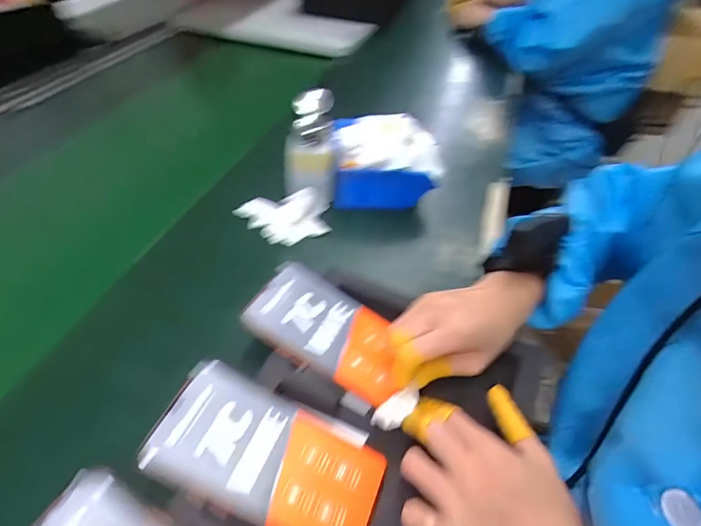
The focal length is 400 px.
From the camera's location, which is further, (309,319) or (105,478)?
(309,319)

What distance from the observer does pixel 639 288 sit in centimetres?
30.4

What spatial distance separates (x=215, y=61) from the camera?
35.36 inches

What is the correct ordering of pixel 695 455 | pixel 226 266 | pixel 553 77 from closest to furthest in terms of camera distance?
pixel 695 455
pixel 226 266
pixel 553 77

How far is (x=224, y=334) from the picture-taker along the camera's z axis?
387 mm

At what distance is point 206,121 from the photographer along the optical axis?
3.152 ft

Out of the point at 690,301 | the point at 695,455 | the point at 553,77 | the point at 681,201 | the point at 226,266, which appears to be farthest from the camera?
the point at 553,77

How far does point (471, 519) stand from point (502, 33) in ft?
3.002

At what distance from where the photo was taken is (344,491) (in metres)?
0.282

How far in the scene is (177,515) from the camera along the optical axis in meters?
0.253

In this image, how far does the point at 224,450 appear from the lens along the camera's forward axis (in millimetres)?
277

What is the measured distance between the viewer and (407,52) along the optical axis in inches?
35.43

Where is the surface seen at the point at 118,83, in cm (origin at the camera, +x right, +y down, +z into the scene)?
(-50.1, -38.7, 85.7)

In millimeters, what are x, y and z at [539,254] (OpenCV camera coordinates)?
(160, -7, 335)

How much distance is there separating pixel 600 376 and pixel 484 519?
0.514 feet

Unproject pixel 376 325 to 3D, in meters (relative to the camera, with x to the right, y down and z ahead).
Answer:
(0.024, 0.058, 0.367)

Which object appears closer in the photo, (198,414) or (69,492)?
(69,492)

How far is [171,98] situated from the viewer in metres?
0.919

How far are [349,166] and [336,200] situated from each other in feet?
0.171

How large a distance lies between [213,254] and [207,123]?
646 millimetres

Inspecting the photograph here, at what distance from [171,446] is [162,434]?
0.034 ft

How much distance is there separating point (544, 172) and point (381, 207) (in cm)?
65.1

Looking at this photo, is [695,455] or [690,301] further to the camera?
[690,301]
